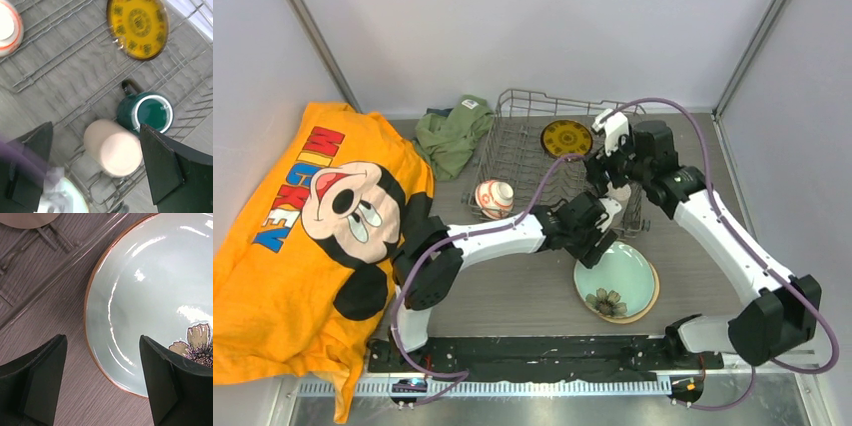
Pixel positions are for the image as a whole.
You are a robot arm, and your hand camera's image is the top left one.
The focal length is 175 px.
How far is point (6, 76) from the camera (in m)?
0.362
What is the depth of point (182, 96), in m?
0.408
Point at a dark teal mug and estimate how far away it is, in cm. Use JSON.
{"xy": [148, 113], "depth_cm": 29.6}
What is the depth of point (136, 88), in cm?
31.1
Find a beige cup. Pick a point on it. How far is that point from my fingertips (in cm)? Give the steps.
Where the fingertips would meet: pixel (96, 127), depth ≈ 14.9 cm
Beige cup: pixel (114, 148), depth ≈ 23.4 cm
Ahead = object depth − fingertip depth = 23.4 − 14.9 = 8.5 cm
Right of the fingertips ≈ 2.3 cm
Down from the fingertips ≈ 3.9 cm
Total distance = √(ahead² + right² + down²) = √(8.5² + 2.3² + 3.9²) = 9.6 cm
